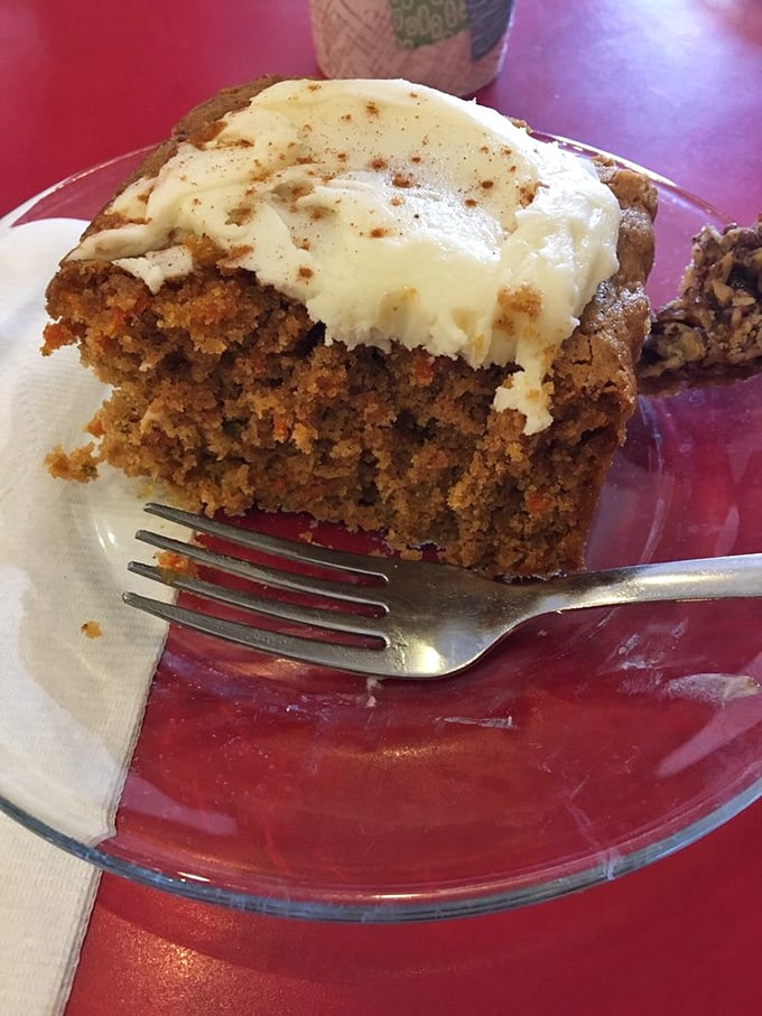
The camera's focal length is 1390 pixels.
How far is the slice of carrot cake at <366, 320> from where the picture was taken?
9.1 inches
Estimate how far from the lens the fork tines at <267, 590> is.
9.6 inches
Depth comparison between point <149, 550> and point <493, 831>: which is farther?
point <149, 550>
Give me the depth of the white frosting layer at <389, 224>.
9.1 inches
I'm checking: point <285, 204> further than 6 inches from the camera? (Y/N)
Y
